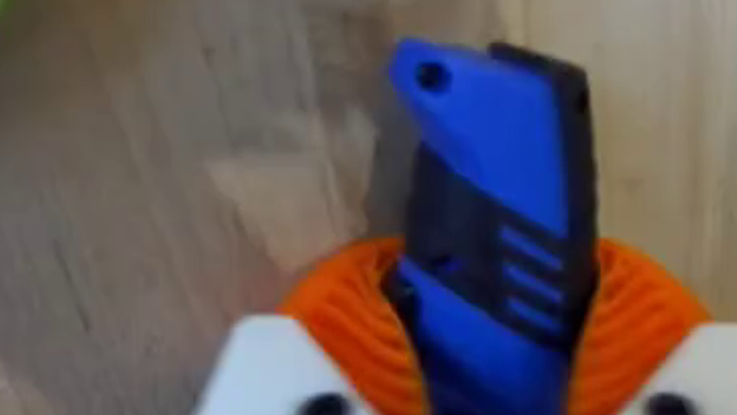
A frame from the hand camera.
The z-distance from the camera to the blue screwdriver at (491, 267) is 16.9 cm.
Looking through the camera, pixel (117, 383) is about 17.3 cm away.
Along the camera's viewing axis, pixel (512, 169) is 16.4 cm out.
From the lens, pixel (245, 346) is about 15.7 cm away.
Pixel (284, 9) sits 17.0 cm from the camera.
